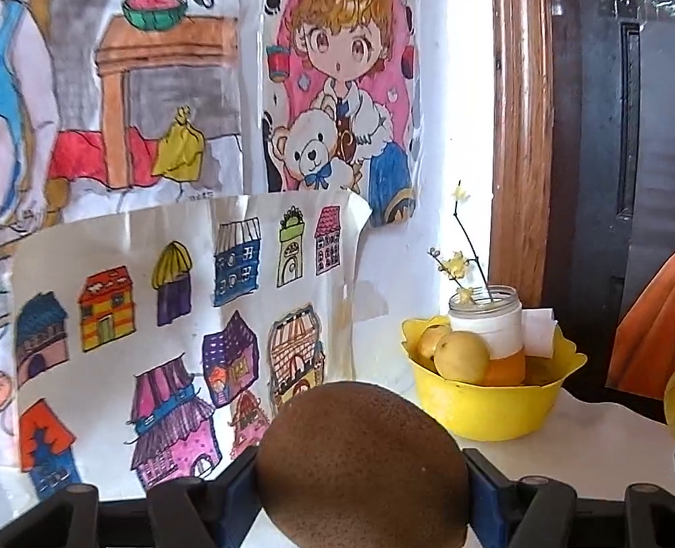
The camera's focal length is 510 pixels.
1. Compare the depth of the spot at (306, 27) and the spot at (535, 145); which is closer to the camera?
a) the spot at (306, 27)
b) the spot at (535, 145)
a) the spot at (306, 27)
2. the depth at the spot at (389, 425)?
a) 0.486 meters
b) 0.304 meters
c) 0.119 meters
d) 0.190 meters
c) 0.119 meters
3. Camera distance of the spot at (595, 268)?
a) 0.425 meters
b) 1.409 meters
c) 2.567 meters
d) 0.774 meters
d) 0.774 meters
4. how far away is the spot at (58, 117) from the camera in this shot
a) 0.733 meters
b) 0.429 meters
c) 0.251 meters
d) 1.253 meters
c) 0.251 meters
5. Report the depth value at the spot at (465, 7).
a) 0.304 meters
b) 1.134 meters
c) 0.587 meters
d) 0.157 meters
c) 0.587 meters
6. Quick one: depth of the spot at (111, 328)?
a) 0.293 meters
b) 0.550 meters
c) 1.929 meters
d) 1.030 meters
a) 0.293 meters
